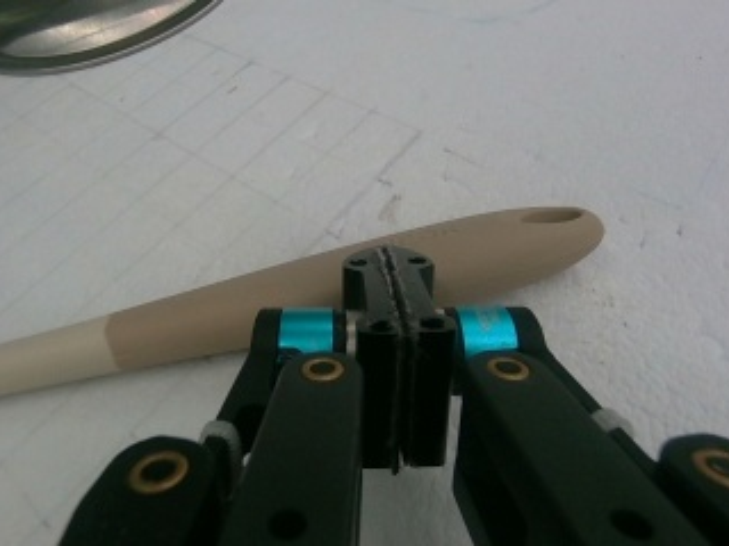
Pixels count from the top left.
<question>Please report the distance between the lens and point column 497, row 321. A rough figure will do.</question>
<answer>It's about 8 cm away.</answer>
<question>distance from camera to point column 160, row 69? A rough figure will do.</question>
<answer>It's 19 cm away.</answer>
<question>please estimate depth for point column 33, row 478
A rough figure will do.</question>
<answer>Somewhere near 11 cm.</answer>
<question>Let me know whether point column 381, row 214 is farther from the camera than 8 cm. Write 1 for yes and 0 for no.</question>
<answer>1</answer>
<question>How distant is point column 381, row 214 from point column 511, row 48? A rough figure will do.</question>
<answer>Approximately 9 cm.</answer>
<question>I need to know: is point column 511, row 48 over 10 cm from the camera? Write 1 for yes and 0 for no.</question>
<answer>1</answer>
